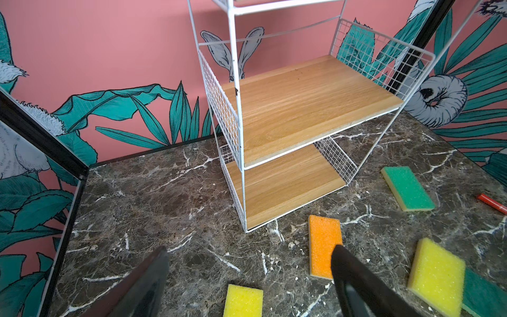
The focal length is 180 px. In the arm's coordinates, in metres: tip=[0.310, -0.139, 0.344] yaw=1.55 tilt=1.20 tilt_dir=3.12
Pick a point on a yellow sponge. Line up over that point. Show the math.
Yellow sponge: at (243, 299)
Spot straight below the gripper: (249, 305)
Error right in the image ≈ -0.009 m
Error up in the image ≈ 0.008 m
Image right, in the arm's axes = (cos(yaw), sin(yaw)) = (cos(1.55), sin(1.55)) = (0.021, 1.000)
Image up, in the arm's axes = (-sin(yaw), cos(yaw)) = (-1.000, 0.021)
Move = error right × image right + error up × image up = -0.009 × (0.021, 1.000) + 0.008 × (-1.000, 0.021) = (-0.008, -0.009) m
Goal = tip + move = (0.310, -0.139) + (-0.008, -0.009) = (0.302, -0.148) m
Distance to move = √((-0.008)² + (-0.009)²) = 0.012 m
Lined up already (within 0.02 m)? 0.012 < 0.02, so yes
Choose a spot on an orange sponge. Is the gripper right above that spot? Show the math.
Orange sponge: at (324, 229)
Spot straight below the gripper: (249, 305)
Error right in the image ≈ 0.175 m
Error up in the image ≈ 0.124 m
Image right, in the arm's axes = (cos(yaw), sin(yaw)) = (cos(1.55), sin(1.55)) = (0.021, 1.000)
Image up, in the arm's axes = (-sin(yaw), cos(yaw)) = (-1.000, 0.021)
Move = error right × image right + error up × image up = 0.175 × (0.021, 1.000) + 0.124 × (-1.000, 0.021) = (-0.120, 0.178) m
Goal = tip + move = (0.310, -0.139) + (-0.120, 0.178) = (0.190, 0.039) m
Distance to move = √((-0.120)² + 0.178²) = 0.215 m
Lined up (within 0.02 m)? 0.215 ≥ 0.02, so no
